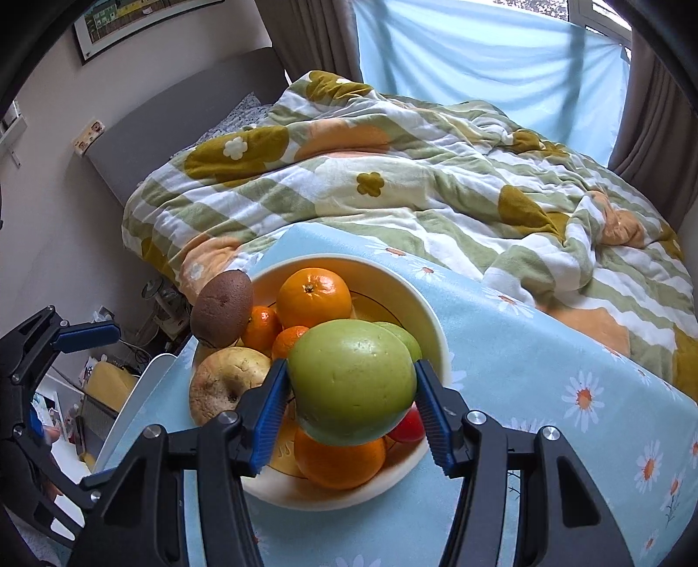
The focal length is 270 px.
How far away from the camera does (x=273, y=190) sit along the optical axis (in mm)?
604

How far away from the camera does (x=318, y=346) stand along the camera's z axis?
3.88 inches

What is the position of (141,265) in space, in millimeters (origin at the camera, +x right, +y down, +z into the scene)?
(-934, -147, 933)

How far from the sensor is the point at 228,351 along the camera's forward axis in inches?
6.29

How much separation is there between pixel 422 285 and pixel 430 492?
17.5 centimetres

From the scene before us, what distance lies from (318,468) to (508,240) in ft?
1.696

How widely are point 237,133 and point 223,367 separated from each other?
31.08 inches

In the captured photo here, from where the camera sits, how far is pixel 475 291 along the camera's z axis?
231 mm

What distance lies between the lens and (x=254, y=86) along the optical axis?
3.145 ft

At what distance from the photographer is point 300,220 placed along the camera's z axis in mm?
599

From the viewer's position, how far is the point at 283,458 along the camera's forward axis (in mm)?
169

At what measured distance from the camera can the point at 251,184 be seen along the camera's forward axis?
0.628 meters

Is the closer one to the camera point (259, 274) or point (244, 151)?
point (259, 274)

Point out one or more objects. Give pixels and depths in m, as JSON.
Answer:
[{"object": "flowered quilt", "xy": [436, 196], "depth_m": 0.544}, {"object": "cream bowl", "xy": [436, 332], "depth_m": 0.175}, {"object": "wrinkled apple", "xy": [223, 384], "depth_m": 0.147}, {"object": "brown kiwi", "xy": [223, 303], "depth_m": 0.180}]

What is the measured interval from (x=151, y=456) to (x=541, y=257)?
0.485m

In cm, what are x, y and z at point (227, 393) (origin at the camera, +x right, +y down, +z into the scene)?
(-7.7, 6.0, 14.8)

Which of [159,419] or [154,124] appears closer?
[159,419]

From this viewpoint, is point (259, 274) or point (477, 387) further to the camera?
point (259, 274)
